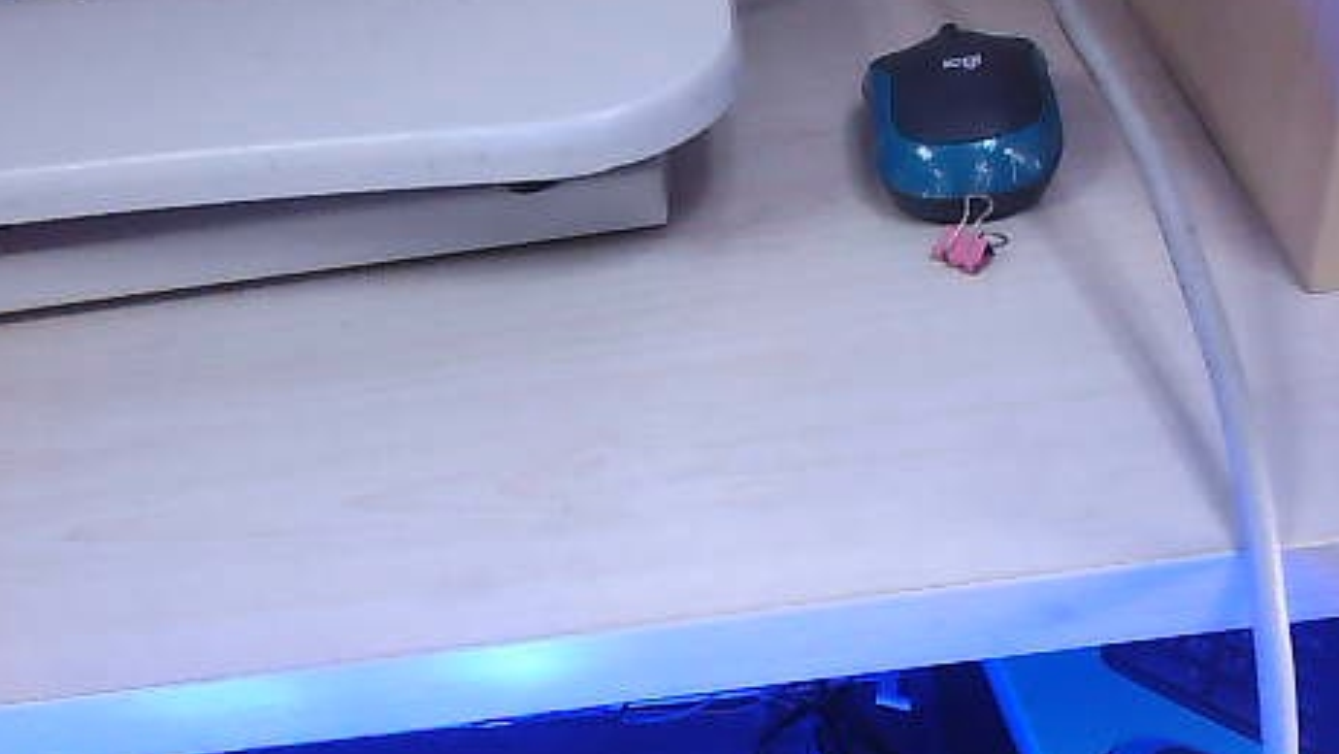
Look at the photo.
Prompt: Check whether the width of the blue mouse at pixel x=967, y=120 is under 0.1 m. Return a boolean.
Response: True

Prompt: Could you estimate how far the wooden shelf at pixel x=1325, y=1 is from the camera in metres?
Response: 0.314 m.

